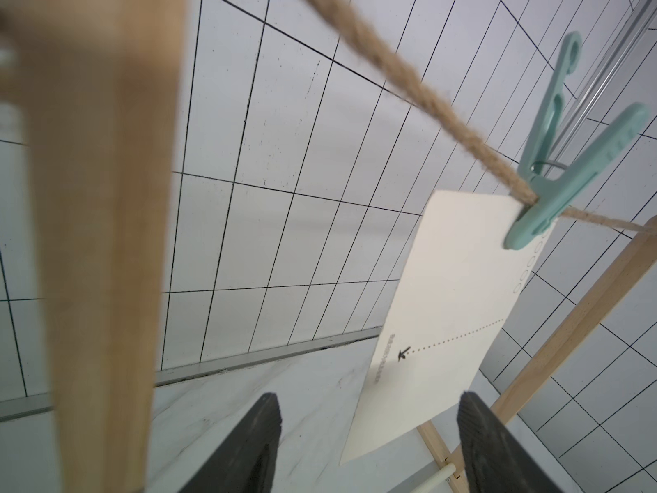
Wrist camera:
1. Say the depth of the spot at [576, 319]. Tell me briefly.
It's roughly 0.287 m from the lens.
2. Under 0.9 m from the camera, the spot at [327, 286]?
Yes
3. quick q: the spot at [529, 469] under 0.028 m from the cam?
No
